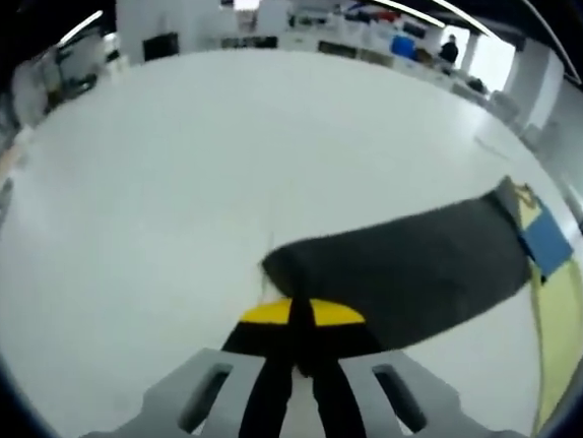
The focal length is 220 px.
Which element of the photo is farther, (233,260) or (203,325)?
(233,260)

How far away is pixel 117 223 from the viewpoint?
14.4 cm

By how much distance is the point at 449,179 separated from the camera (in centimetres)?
22.4

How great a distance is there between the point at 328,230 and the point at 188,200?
117 mm

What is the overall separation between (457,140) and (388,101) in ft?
0.555

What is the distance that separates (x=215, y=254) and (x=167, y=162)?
12.8 centimetres

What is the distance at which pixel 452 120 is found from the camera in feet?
1.305

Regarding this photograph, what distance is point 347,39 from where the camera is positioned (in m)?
1.525

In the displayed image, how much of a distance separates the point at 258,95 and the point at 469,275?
381 millimetres

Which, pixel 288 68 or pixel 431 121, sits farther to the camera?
pixel 288 68

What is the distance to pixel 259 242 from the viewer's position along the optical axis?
0.149 m

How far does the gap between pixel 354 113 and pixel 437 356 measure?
331 mm

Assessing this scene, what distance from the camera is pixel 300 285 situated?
13.1 centimetres

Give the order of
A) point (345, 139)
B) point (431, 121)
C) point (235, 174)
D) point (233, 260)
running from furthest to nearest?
point (431, 121) > point (345, 139) > point (235, 174) > point (233, 260)

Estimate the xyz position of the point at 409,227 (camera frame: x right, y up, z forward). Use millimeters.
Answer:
(102, -8, 167)

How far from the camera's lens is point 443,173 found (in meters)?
0.230

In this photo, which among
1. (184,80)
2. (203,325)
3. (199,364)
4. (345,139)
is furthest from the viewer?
(184,80)

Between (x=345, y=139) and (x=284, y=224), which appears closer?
(x=284, y=224)

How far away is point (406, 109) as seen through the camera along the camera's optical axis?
1.199ft

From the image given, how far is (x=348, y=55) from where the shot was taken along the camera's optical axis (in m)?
2.335

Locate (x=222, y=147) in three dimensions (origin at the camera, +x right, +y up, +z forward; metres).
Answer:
(-0.074, 0.075, 0.214)

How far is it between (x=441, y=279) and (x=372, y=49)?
236.8cm

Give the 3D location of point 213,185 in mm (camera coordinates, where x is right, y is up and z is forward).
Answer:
(-68, 29, 179)
